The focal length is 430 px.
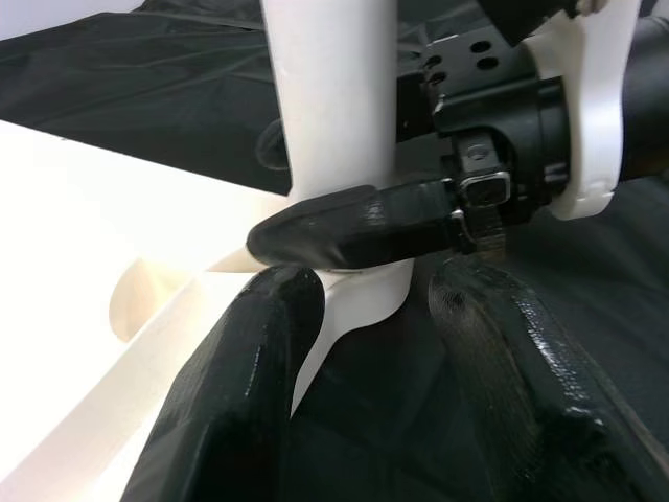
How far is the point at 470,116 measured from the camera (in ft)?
0.37

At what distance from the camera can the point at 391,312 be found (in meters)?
0.18

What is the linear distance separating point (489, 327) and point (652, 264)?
16.2 centimetres

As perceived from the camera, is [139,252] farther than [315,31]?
Yes

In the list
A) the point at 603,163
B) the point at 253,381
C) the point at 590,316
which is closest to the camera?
the point at 253,381

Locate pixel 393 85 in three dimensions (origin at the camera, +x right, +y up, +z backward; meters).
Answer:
(0.017, 0.050, -0.129)

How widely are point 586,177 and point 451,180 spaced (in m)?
0.03

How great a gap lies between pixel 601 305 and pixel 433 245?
0.340 feet

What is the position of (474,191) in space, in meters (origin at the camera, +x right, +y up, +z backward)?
(0.036, 0.015, -0.111)

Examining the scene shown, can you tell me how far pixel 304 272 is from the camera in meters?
0.10

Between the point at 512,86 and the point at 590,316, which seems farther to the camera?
the point at 590,316

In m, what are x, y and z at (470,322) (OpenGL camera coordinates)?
(0.024, -0.013, -0.078)

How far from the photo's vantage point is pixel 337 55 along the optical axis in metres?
0.12

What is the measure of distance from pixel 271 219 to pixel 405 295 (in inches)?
2.88

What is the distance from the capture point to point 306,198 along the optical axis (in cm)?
14.5

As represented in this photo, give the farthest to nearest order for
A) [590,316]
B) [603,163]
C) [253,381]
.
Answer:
1. [590,316]
2. [603,163]
3. [253,381]

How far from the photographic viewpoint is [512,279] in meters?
0.08

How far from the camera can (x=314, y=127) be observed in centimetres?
12.8

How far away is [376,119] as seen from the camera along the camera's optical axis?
12.8 cm

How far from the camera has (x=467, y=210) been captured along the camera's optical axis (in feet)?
0.37

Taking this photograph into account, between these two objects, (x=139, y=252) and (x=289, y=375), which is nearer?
(x=289, y=375)

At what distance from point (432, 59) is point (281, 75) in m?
0.04
